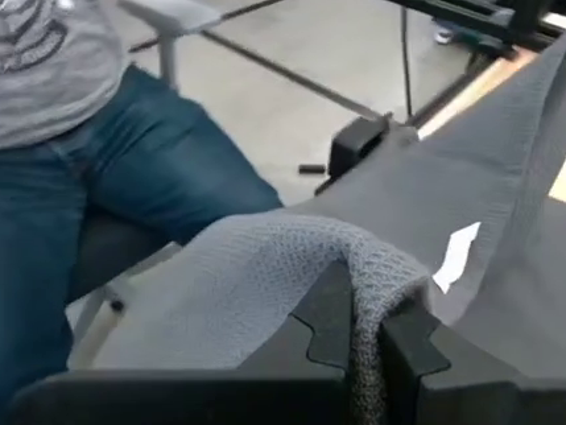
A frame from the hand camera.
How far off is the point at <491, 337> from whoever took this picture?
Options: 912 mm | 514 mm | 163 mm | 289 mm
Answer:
289 mm
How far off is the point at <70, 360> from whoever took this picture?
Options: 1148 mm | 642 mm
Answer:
1148 mm
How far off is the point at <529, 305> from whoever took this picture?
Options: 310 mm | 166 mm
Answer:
310 mm
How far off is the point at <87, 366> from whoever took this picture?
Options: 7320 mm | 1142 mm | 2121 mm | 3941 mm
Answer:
1142 mm
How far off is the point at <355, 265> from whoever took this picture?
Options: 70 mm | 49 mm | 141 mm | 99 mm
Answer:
99 mm
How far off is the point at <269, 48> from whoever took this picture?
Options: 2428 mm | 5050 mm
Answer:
2428 mm
